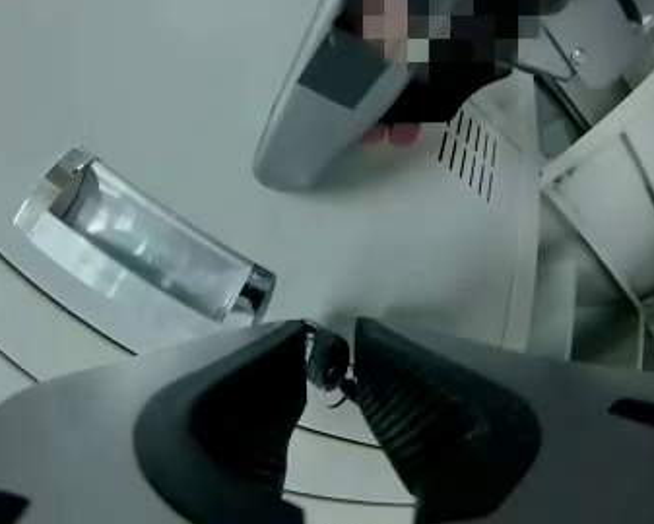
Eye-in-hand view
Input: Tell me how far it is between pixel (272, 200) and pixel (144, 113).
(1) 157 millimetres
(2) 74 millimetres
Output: (2)
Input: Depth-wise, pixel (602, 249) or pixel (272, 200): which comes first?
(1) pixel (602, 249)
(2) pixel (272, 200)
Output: (2)
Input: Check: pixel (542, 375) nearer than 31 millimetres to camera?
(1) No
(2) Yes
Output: (1)
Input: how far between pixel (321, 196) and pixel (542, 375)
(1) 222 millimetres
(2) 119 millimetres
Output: (2)
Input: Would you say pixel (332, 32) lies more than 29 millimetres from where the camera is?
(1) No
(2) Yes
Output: (2)
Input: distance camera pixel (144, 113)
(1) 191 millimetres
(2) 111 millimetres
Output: (2)
